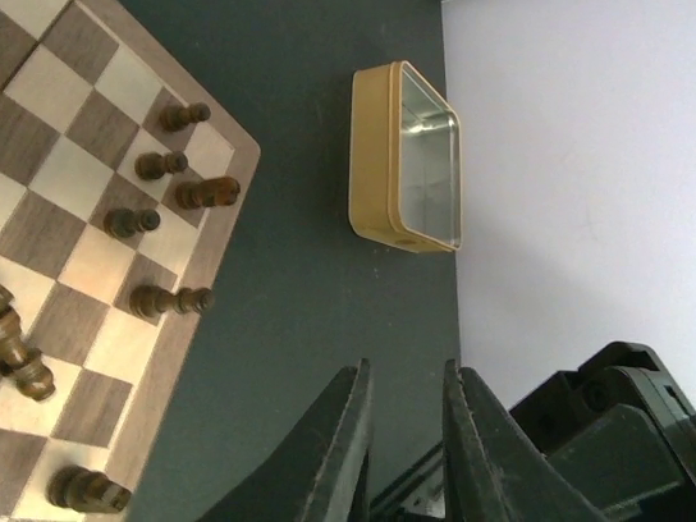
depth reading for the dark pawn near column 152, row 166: 26 centimeters
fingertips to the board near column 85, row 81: left by 16 centimeters, then up by 3 centimeters, then forward by 17 centimeters
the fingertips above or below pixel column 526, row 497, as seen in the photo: above
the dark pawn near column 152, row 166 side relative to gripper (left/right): left
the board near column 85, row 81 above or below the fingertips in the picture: above
